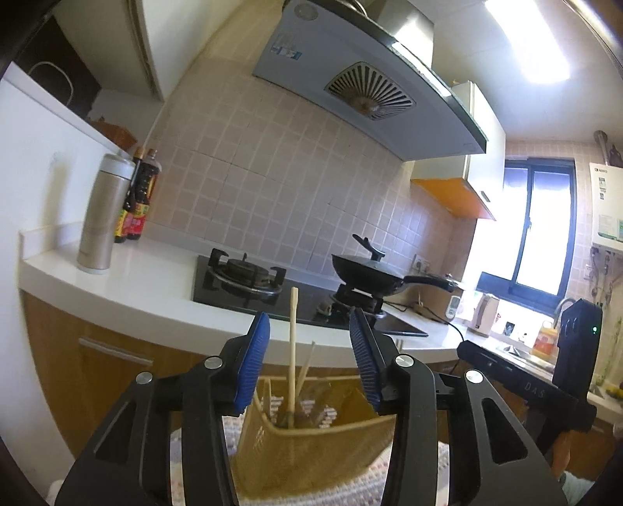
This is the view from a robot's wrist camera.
Of the two, the spot at 215,100 and the spot at 403,171, the one nearest the camera is the spot at 215,100.
The distance between the lens and the spot at 236,126 is 80 centimetres.
Relative to the camera, the spot at 454,213 sits at a depth of 142 centimetres.
The distance between the camera and the spot at 326,238 comes out to 106 centimetres.
